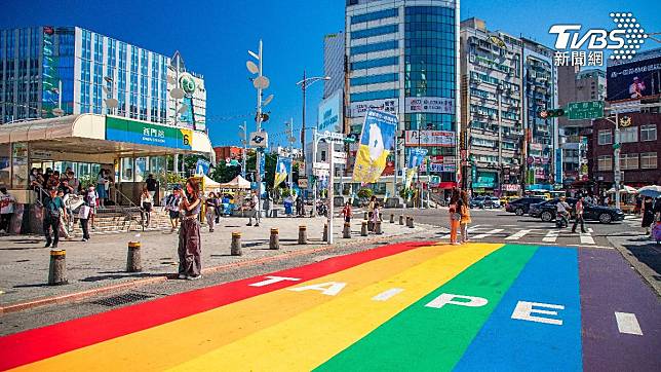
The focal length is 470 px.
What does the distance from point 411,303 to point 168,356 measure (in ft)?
12.5

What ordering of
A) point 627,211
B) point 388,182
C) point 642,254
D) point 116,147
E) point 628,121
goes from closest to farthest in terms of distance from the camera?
point 642,254
point 116,147
point 627,211
point 628,121
point 388,182

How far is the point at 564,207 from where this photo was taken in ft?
84.6

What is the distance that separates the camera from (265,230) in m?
21.2

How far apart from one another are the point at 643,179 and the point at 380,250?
182ft

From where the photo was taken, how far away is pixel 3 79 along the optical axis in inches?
2719

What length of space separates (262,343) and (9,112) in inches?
3346

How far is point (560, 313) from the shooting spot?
6879 mm

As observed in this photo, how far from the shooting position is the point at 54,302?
7.65m

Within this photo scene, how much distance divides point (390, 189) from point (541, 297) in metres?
66.7

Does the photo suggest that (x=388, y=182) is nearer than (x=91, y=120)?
No

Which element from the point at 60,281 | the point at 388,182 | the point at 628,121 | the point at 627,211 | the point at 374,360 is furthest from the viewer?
the point at 388,182

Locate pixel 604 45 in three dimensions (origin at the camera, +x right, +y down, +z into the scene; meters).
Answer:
(16.39, -8.40, 28.41)

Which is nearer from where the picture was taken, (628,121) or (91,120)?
(91,120)

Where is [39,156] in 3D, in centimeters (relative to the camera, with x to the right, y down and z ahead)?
(-1211, -122, 1972)

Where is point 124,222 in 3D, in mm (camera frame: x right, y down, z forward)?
(-8887, 1573, 20469)

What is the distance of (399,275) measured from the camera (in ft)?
32.8

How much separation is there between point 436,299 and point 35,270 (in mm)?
8339

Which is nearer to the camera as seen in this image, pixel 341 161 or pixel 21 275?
pixel 21 275

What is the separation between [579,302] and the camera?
761 cm

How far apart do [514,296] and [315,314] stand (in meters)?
3.50

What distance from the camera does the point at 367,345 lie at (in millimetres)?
5406

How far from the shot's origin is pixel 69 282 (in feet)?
29.3
